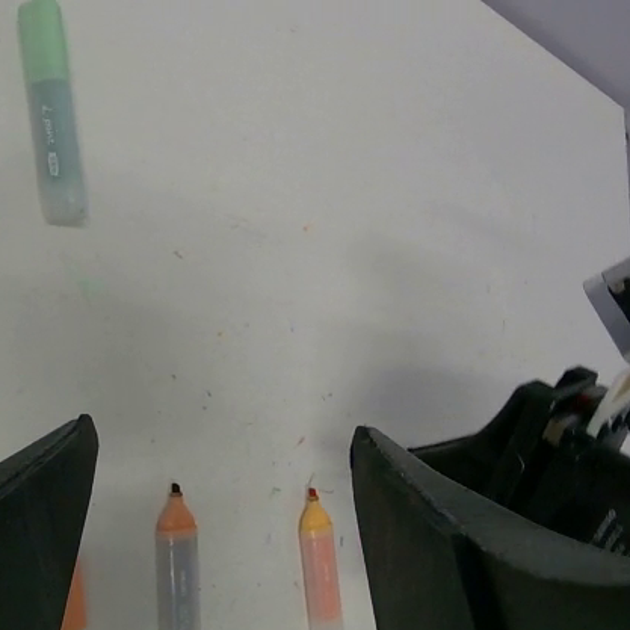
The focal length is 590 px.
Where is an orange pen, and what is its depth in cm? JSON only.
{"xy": [321, 582], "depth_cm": 38.7}
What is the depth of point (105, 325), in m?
0.334
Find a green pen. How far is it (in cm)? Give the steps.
Location: (32, 30)
Endpoints: (30, 116), (72, 110)
Span in the image = sqrt((72 - 30)^2 + (116 - 110)^2) = 42 px
Physical span ≈ 2.3 cm
Depth = focal length * physical span / span in the image = 590 * 2.3 / 42 = 32.3 cm
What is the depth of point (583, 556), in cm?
7.2
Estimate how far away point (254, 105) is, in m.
0.410
